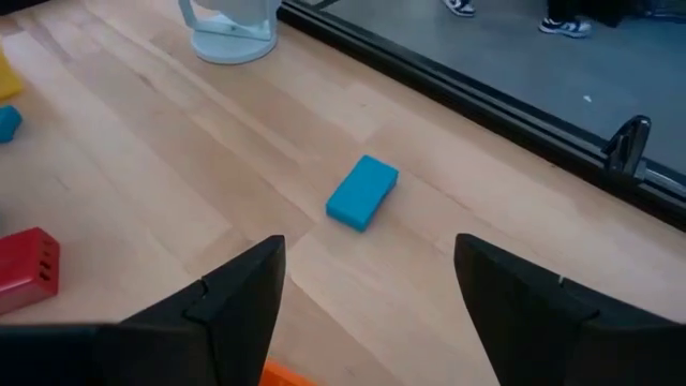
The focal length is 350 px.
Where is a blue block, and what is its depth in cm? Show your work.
Position in the image: (368, 183)
Edge pixels: (344, 180), (380, 204)
Apparent size = sqrt((380 - 344)**2 + (204 - 180)**2) = 43 px
Real size ~ 3.5 cm
Depth = focal length * real size / apparent size = 350 * 3.5 / 43 = 28.5 cm
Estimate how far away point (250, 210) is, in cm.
28.4
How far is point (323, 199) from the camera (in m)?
0.29
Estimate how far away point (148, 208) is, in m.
0.28
